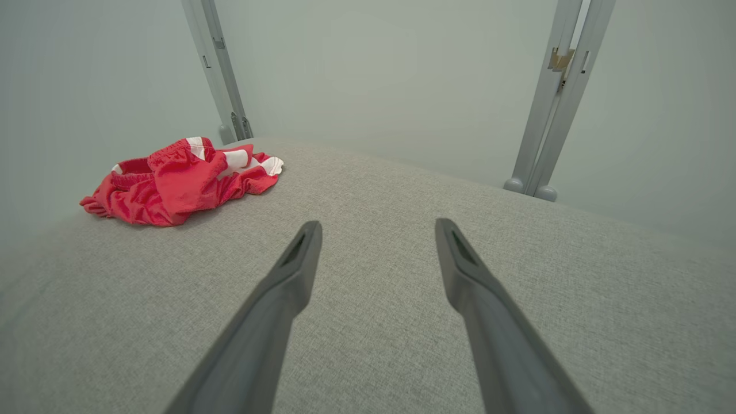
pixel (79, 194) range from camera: 716 millimeters
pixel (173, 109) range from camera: 845 millimeters
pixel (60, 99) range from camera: 635 millimeters
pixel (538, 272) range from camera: 243 millimeters
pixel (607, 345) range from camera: 188 millimeters
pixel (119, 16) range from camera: 675 millimeters
